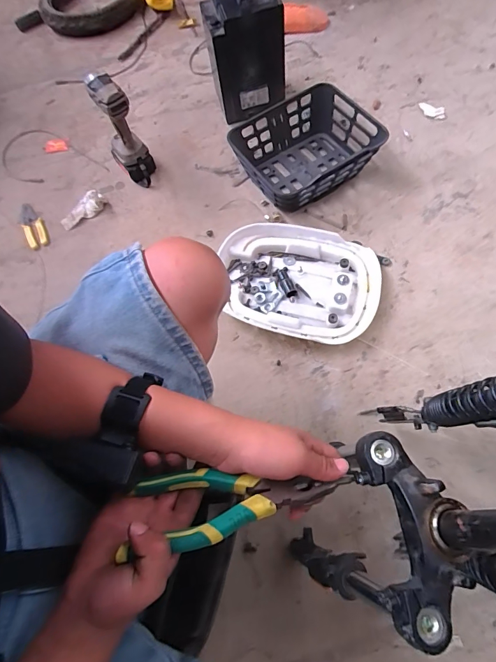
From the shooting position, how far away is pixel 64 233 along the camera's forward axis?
1.01 m

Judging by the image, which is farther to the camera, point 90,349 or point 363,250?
point 363,250

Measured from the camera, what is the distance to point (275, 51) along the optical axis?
3.191ft

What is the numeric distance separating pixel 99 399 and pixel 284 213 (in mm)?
757

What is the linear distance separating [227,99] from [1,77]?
82.4 cm

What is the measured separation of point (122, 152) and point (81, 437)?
2.872 feet

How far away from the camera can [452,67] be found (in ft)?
3.90

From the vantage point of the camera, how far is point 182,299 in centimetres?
39.6

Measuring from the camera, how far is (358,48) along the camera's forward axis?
4.153 feet

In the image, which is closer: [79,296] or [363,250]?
[79,296]

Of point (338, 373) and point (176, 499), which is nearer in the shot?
point (176, 499)

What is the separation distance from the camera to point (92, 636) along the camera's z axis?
0.986 feet

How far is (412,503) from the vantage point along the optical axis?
340 mm

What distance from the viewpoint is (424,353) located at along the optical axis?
2.632 ft

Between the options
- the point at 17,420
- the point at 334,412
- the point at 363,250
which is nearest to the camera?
the point at 17,420

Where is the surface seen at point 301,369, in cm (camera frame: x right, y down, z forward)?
(11.3, 8.2, 80.6)

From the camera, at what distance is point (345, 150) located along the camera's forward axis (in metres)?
1.05

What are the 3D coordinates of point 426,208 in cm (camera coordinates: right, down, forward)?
(45.6, -31.4, 97.2)

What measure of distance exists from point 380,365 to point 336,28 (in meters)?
1.24

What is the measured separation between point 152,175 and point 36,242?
14.09 inches

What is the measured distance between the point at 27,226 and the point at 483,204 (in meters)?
1.19

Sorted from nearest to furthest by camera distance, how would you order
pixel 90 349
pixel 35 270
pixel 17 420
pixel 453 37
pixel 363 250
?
pixel 17 420 < pixel 90 349 < pixel 363 250 < pixel 35 270 < pixel 453 37

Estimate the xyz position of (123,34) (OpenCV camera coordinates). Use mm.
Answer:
(-434, -1033, 1320)
